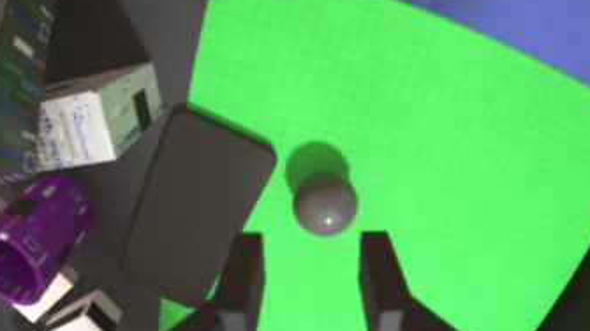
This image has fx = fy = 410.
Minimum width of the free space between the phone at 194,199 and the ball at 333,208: 1.7 cm
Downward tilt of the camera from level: 67°
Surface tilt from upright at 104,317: 1°
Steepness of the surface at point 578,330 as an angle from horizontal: 90°
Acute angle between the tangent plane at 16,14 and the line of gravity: 0°
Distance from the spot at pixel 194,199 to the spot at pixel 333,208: 8.9 cm
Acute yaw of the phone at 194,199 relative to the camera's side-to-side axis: 63°
